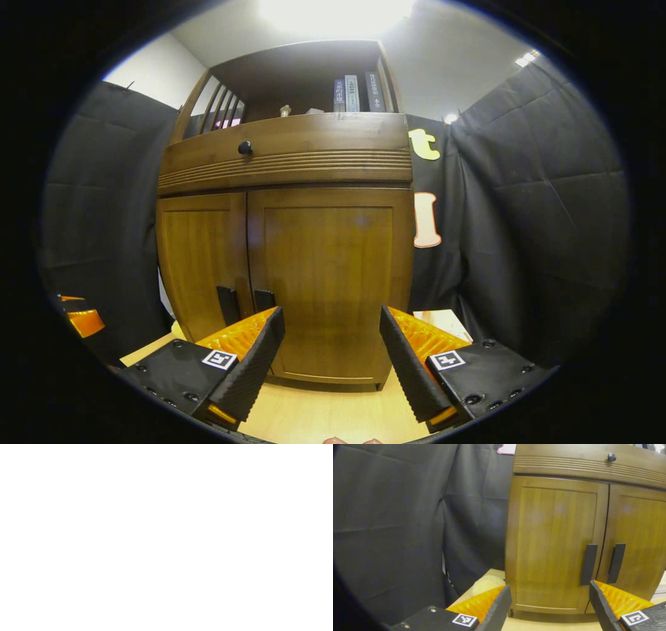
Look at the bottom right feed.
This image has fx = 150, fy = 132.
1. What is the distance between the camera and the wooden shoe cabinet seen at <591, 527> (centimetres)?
39.1 centimetres.
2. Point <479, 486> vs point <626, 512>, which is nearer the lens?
Point <626, 512>.
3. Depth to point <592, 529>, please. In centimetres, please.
39.2 centimetres.
